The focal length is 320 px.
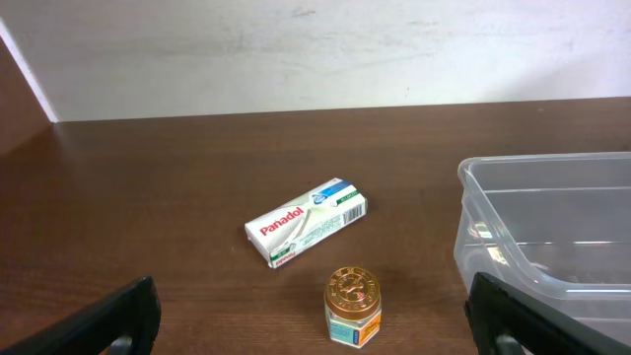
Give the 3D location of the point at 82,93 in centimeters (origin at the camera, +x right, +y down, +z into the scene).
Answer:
(-45.5, -16.5, 61.4)

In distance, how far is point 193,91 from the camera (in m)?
0.61

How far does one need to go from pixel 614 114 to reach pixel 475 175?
47.1cm

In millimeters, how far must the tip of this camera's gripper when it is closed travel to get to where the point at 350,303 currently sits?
135

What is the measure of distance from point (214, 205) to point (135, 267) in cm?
11.0

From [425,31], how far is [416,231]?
376 mm

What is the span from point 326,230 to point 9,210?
16.41 inches

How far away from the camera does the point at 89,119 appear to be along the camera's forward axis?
646 millimetres

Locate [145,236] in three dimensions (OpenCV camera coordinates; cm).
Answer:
(-19.3, 6.5, 35.7)

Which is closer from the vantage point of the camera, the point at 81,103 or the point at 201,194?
the point at 201,194

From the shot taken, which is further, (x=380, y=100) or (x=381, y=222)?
(x=380, y=100)

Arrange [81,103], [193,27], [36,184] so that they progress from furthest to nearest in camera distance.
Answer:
[81,103]
[193,27]
[36,184]

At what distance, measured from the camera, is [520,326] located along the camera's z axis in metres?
0.07

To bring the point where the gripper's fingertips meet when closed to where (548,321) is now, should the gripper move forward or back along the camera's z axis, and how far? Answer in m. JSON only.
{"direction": "back", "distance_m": 0.030}

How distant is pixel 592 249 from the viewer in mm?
303

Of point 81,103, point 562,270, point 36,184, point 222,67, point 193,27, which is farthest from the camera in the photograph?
point 81,103

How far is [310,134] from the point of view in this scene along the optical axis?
53.9 cm

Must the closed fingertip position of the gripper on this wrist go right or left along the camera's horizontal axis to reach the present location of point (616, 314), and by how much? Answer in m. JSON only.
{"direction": "right", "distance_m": 0.162}

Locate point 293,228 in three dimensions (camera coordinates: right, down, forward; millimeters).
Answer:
(-23, 49, 316)

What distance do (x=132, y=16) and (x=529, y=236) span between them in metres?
0.66

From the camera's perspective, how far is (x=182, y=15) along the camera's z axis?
1.752 feet

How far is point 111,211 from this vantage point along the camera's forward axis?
39.7 cm

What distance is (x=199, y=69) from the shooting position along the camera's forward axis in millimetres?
584

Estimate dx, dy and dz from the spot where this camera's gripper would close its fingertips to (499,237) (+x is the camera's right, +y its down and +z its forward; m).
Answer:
(0.116, 0.003, 0.105)

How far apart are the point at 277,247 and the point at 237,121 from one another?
0.36 m

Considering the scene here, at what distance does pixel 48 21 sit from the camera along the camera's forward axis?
0.55 meters
